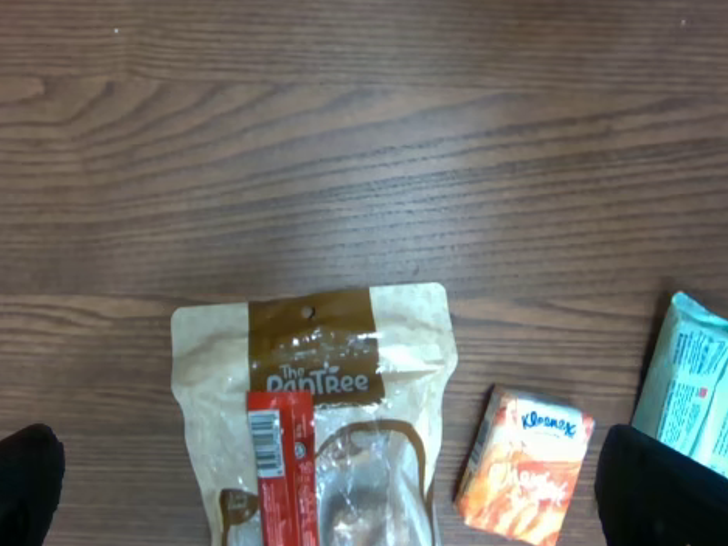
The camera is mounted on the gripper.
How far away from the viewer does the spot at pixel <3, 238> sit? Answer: 0.267 m
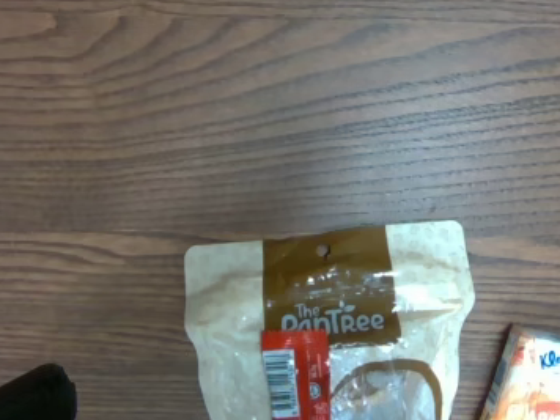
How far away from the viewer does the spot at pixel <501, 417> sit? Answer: 0.255 m
